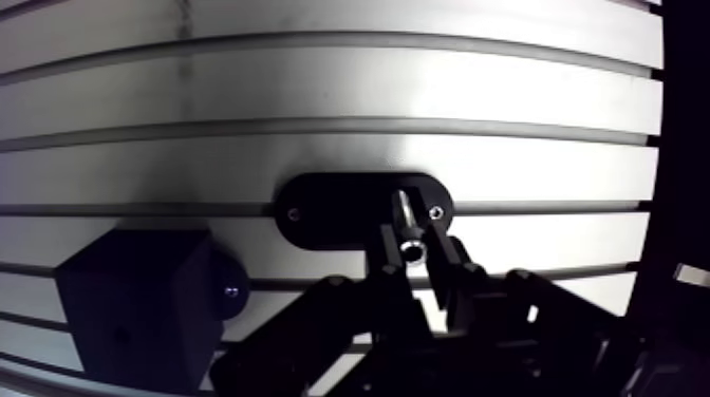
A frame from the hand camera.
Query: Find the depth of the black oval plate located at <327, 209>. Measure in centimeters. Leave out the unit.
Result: 23.0
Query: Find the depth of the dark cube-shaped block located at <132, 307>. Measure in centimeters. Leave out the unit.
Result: 18.1
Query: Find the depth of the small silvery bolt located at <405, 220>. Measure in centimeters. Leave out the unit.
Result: 18.8
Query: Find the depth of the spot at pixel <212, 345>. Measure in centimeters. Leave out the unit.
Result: 23.3
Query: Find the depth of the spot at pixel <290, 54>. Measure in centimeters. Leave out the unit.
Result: 21.7
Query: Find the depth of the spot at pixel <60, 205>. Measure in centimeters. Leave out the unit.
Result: 24.6
